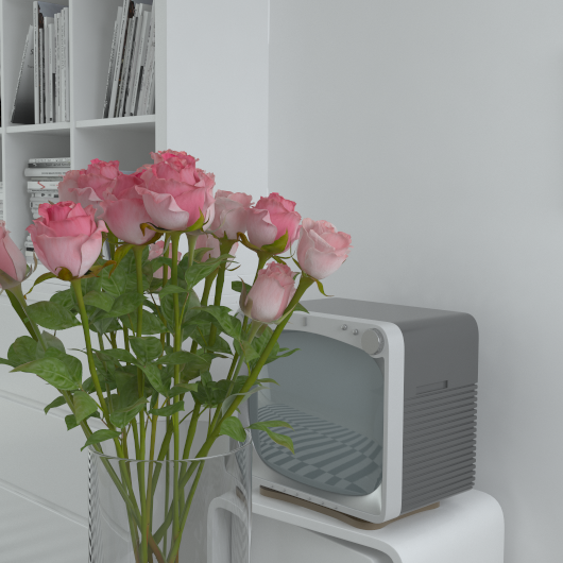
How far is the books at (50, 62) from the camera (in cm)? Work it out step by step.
Opposite edges: (50, 4), (51, 122)
Actual span ~ 33.1 cm
Apparent span = sqrt((51 - 50)**2 + (122 - 4)**2) = 118 px
Focal length ~ 940 px
Distance from the camera = focal length * actual span / apparent span = 940 * 33.1 / 118 = 263.7 cm
